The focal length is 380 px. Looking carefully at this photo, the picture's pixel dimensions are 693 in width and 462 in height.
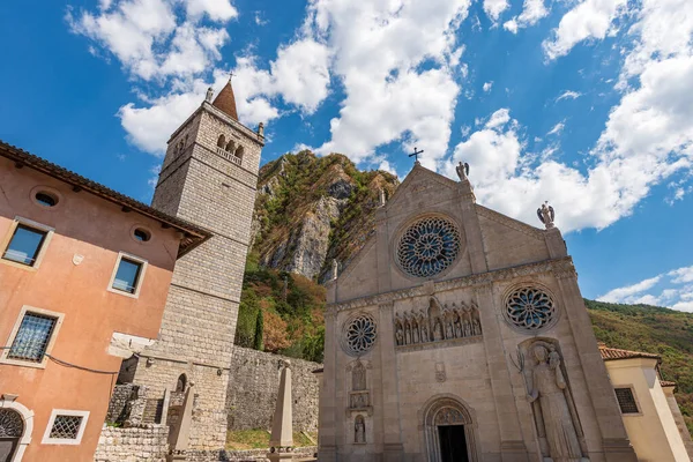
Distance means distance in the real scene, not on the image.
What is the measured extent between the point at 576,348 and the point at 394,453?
801 centimetres

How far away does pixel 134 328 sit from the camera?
11.1m

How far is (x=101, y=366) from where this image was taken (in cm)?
1021

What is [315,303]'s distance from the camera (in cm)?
5369

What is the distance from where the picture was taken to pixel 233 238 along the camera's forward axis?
77.9ft

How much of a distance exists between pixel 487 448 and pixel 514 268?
22.4 feet

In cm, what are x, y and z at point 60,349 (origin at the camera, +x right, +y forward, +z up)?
(-717, 964, -297)

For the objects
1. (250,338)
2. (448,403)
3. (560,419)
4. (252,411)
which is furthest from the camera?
(250,338)

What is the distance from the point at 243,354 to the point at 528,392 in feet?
60.3

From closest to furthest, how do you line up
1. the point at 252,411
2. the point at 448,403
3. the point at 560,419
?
the point at 560,419 < the point at 448,403 < the point at 252,411

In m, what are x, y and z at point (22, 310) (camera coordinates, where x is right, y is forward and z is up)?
(-7.92, 9.39, -1.93)

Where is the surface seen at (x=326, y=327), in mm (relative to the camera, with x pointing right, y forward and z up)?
(-1046, 19891, -4992)

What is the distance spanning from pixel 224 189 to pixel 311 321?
28779 mm

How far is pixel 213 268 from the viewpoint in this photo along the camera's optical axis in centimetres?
2181

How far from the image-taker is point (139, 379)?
16875mm

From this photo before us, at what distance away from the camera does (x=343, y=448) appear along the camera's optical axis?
16.6 meters

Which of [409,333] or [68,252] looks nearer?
[68,252]

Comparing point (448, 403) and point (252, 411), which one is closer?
point (448, 403)

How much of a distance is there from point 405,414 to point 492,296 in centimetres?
604

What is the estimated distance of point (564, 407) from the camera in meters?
12.9

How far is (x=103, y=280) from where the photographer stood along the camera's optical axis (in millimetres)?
10922

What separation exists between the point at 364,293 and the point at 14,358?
13.7 m

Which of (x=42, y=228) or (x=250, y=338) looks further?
(x=250, y=338)
